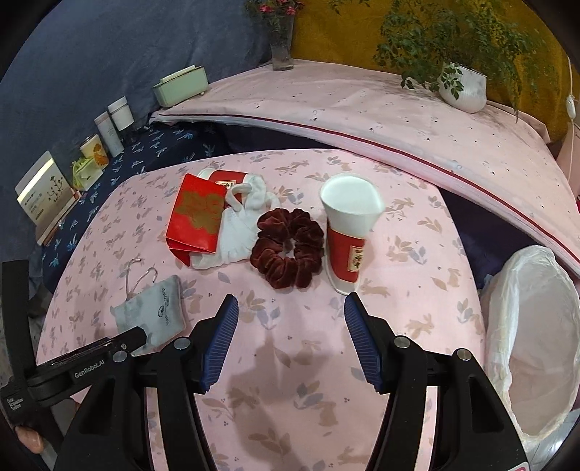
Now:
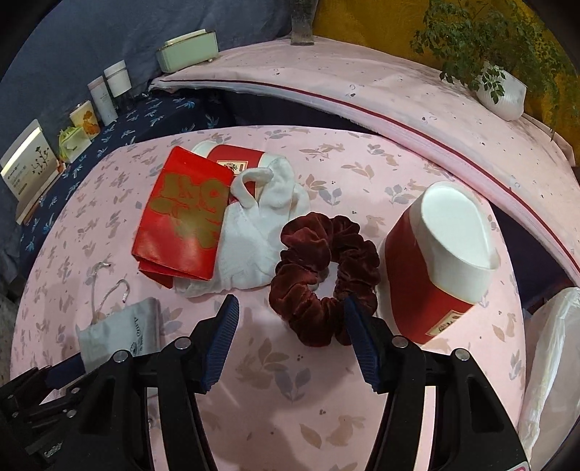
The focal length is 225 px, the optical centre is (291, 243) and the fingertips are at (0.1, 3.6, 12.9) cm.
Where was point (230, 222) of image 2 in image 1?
[226, 220]
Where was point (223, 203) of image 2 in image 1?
[221, 208]
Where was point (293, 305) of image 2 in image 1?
[265, 262]
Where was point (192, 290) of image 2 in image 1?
[203, 262]
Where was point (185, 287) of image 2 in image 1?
[198, 262]
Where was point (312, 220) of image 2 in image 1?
[276, 212]
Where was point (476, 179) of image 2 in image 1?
[420, 170]
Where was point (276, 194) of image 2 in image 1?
[255, 200]
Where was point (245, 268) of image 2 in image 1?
[237, 247]
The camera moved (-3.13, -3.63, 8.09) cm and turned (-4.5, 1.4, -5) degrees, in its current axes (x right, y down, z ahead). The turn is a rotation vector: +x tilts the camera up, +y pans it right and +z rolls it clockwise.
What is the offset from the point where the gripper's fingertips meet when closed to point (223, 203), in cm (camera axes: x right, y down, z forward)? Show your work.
Same point in image 1: (221, 208)
Lens distortion: too large to triangulate
Estimated depth ≈ 15.1 cm
Right of the camera ≈ -4.7 cm
Down from the camera ≈ -2.8 cm
From the fingertips = (right, down, depth) - fingertips = (-4.7, -2.8, 15.1) - (0.1, 3.6, 12.9) = (-4.8, -6.4, 2.2) cm
Between the fingers? no
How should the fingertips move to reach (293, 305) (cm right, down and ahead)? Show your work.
Same point in image 1: (265, 262)
Lens distortion: small
Corrected for the turn = (265, 262) rotated by (4.5, -1.4, 5) degrees = (259, 242)
Parallax in y = 242 - 305 = -63 px
Pixels from centre = 242 - 243 = -1 px
Depth = (focal length × move down - pixels from centre × move ahead) / parallax = (225 × (-3.63) - (-1) × 8.09) / (-63) = (-816.75 - (-8.09)) / (-63) = -808.66 / (-63) = 12.8 cm
Right of the camera = (x - centre x) × depth / focal length = (293 - 291) × 12.8 / 225 = 0.1 cm
Down from the camera = (y - centre y) × depth / focal length = (305 - 243) × 12.8 / 225 = 3.5 cm
From the fingertips = (right, down, depth) - fingertips = (0.1, 3.5, 12.8) - (0.1, 3.6, 12.9) = (0.0, -0.1, -0.1) cm
Between the fingers? yes
